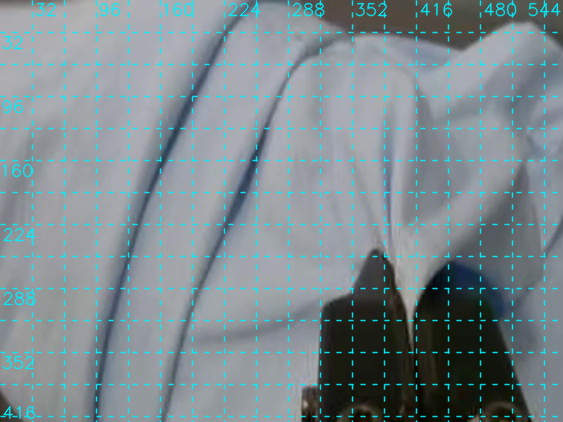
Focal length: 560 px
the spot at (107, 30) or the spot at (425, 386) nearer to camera the spot at (425, 386)
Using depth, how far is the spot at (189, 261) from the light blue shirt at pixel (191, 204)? around 14 mm
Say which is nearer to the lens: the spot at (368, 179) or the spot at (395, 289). the spot at (395, 289)
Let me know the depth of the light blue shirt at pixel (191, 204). around 170 mm
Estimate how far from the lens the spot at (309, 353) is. around 148 mm
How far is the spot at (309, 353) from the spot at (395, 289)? around 32 mm
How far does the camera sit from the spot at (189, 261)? around 164 mm
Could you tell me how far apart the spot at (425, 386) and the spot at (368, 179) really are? around 55 mm
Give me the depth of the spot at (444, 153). around 152 mm
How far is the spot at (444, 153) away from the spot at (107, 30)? around 120 mm
